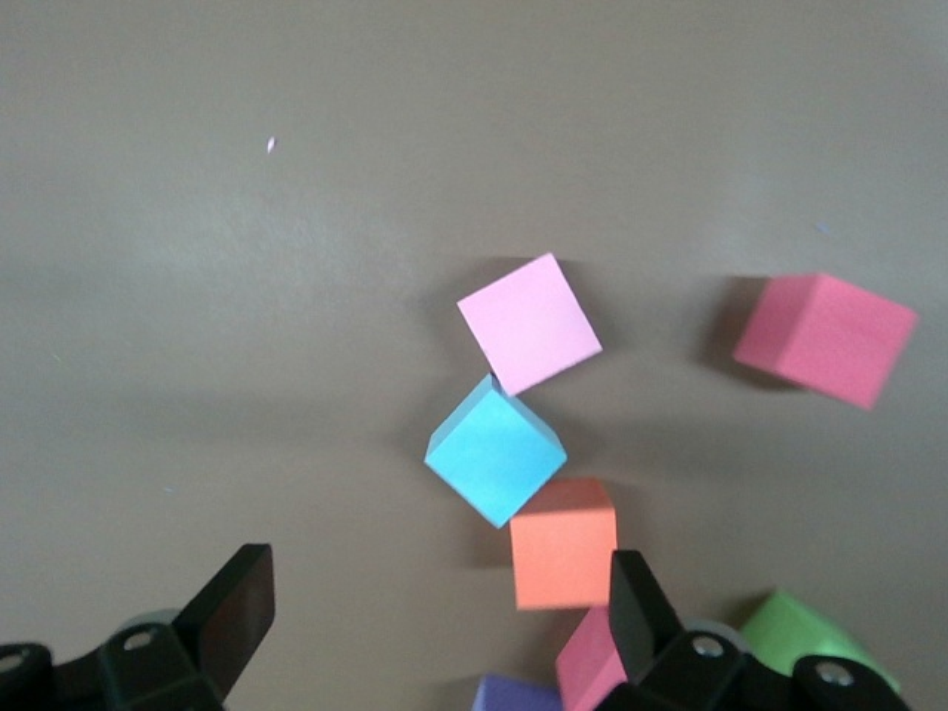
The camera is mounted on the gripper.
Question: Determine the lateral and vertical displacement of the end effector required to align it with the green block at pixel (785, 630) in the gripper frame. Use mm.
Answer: 213 to the right, 133 down

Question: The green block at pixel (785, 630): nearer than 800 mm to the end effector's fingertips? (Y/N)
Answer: Y

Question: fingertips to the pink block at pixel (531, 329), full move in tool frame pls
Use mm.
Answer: 39 to the right, 66 up, 162 forward

